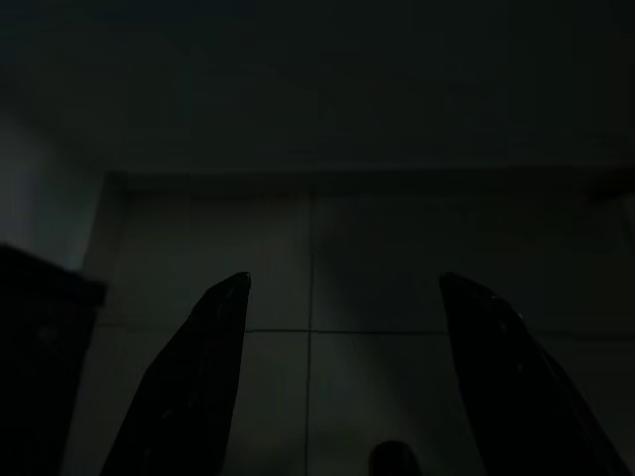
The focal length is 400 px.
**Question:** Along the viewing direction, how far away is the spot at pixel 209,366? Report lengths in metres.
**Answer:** 0.074 metres

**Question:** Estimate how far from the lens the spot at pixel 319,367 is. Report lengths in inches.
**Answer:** 26.2 inches

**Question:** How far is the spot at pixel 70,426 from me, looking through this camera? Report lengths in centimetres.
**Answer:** 65.6 centimetres

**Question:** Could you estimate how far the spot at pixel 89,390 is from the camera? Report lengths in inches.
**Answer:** 26.8 inches

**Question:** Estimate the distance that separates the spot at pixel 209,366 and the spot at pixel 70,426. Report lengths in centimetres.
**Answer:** 76.2 centimetres

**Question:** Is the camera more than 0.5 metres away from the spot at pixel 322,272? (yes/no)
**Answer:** Yes

